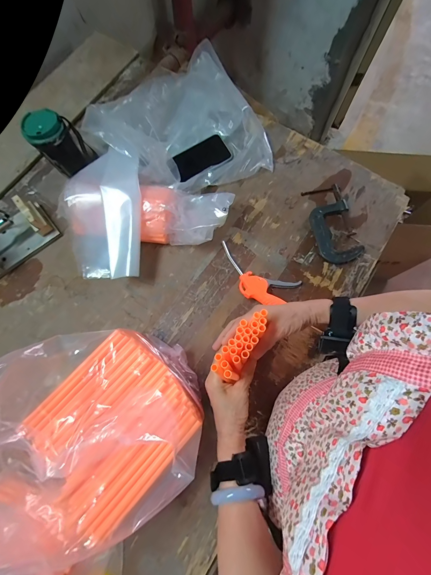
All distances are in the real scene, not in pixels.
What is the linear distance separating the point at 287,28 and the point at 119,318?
1.415 metres

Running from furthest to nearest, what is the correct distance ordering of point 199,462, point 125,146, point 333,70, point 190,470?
1. point 333,70
2. point 125,146
3. point 199,462
4. point 190,470

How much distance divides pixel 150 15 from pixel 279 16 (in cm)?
54.4

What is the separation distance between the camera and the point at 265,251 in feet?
1.946

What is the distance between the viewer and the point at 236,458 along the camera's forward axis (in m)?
0.349

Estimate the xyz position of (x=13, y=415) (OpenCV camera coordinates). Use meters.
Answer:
(-0.240, 0.153, 0.308)

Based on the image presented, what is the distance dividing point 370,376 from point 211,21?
172.1 centimetres

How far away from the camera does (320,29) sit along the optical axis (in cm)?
106.1

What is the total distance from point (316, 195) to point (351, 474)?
0.584 metres

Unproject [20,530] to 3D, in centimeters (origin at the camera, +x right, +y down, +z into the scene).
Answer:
(-25.1, 31.3, 33.4)

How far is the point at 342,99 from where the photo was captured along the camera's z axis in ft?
4.464

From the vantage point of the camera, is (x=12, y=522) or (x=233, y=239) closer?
(x=12, y=522)

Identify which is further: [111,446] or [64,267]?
[64,267]

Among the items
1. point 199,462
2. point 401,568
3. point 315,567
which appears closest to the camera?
point 401,568

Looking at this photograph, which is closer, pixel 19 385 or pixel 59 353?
pixel 19 385

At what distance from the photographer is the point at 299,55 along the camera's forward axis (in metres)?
1.180

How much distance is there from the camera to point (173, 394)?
0.376m

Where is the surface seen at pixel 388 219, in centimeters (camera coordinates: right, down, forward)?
(40.3, -15.9, 60.4)

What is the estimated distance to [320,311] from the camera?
387 millimetres

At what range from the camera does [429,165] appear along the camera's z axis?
39.96 inches

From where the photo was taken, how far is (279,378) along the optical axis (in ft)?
1.693

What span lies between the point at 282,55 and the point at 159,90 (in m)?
0.949

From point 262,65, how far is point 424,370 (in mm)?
1632
